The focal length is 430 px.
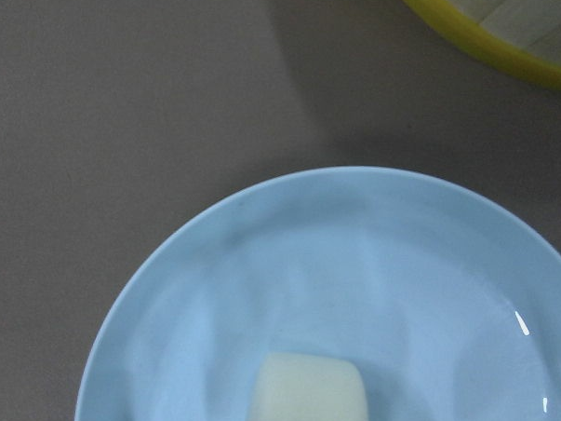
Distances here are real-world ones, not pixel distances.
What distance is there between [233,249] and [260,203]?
0.075ft

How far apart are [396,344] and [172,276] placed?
0.083m

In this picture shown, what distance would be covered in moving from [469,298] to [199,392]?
102 mm

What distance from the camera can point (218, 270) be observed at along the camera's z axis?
15.2cm

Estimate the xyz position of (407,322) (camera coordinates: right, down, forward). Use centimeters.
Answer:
(4.5, 4.0, 15.6)

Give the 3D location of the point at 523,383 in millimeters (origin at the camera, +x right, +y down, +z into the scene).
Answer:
(85, 61, 152)

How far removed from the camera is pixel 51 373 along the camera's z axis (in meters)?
0.161

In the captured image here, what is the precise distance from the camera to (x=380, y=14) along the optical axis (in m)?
0.162

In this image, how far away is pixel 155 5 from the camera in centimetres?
16.2

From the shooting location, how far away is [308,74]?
0.532ft

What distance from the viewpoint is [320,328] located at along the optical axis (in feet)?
0.512

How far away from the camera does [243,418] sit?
155 millimetres

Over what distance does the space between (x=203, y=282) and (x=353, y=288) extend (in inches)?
2.10

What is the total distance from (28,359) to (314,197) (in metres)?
0.124

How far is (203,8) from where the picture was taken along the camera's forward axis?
0.162 meters

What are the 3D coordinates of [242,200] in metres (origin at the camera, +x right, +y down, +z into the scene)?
(-0.012, -0.003, 0.133)

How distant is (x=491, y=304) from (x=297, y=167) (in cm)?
8.4

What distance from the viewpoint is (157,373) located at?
0.154 meters
